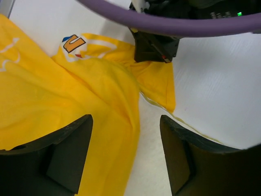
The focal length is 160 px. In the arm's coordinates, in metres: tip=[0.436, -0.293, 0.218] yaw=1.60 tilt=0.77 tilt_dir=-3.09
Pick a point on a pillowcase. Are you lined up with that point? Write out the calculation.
Pillowcase: at (61, 102)
Going straight down, the gripper lands at: (131, 96)
Error right in the picture ≈ -0.139 m
Error up in the picture ≈ -0.012 m
Picture right, in the arm's axes = (cos(yaw), sin(yaw)) = (cos(1.60), sin(1.60)) = (-0.029, 1.000)
Picture up, in the arm's axes = (-sin(yaw), cos(yaw)) = (-1.000, -0.029)
Move = error right × picture right + error up × picture up = -0.139 × (-0.029, 1.000) + (-0.012) × (-1.000, -0.029) = (0.016, -0.139) m
Goal = tip + move = (0.436, -0.293) + (0.016, -0.139) = (0.452, -0.432) m
Length of the move = √(0.016² + (-0.139)²) = 0.140 m
Lined up (within 0.02 m)? 0.140 ≥ 0.02, so no
